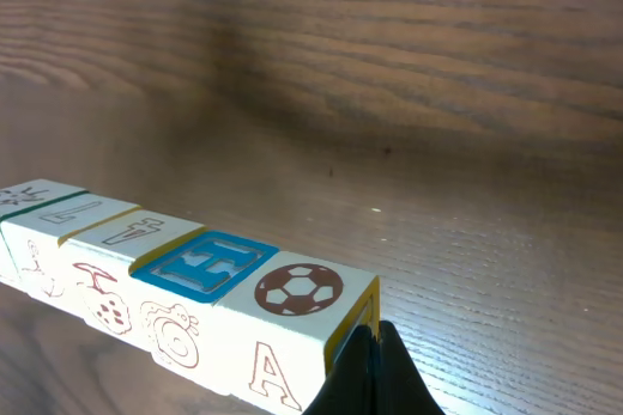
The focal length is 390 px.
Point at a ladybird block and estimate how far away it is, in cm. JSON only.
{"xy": [35, 232], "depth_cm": 12.7}
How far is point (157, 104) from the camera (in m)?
0.303
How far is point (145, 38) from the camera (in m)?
0.315
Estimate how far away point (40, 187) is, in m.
0.163
